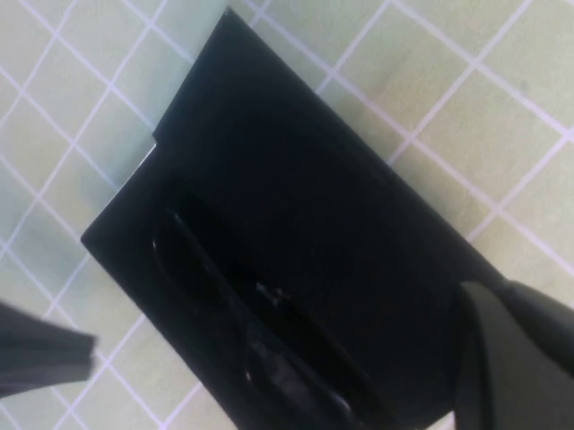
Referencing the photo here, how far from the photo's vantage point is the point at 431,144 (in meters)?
0.258

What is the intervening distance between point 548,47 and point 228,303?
182 mm

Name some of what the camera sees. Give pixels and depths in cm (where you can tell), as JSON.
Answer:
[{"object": "case", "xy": [295, 224], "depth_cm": 22.9}, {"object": "glasses", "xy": [261, 350]}]

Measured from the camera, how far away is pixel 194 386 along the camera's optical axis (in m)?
0.297

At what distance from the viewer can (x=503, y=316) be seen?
0.088 m

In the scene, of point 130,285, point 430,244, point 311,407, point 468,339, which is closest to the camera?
point 468,339

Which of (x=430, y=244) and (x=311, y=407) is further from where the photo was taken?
(x=311, y=407)

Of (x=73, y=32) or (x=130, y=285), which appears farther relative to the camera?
(x=73, y=32)

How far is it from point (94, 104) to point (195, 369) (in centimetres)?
17.9

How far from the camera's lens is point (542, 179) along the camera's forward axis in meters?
0.240

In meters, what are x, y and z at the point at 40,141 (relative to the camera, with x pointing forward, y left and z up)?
(0.345, 0.154, 0.054)

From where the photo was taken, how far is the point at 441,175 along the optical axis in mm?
257

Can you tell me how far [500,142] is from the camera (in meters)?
0.247

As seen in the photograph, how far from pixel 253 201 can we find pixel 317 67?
0.088 m

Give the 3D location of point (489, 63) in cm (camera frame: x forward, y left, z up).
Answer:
(24.9, -9.2, 7.4)

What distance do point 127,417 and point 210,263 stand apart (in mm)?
121

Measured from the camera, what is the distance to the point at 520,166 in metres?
0.244

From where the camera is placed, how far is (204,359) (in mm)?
255
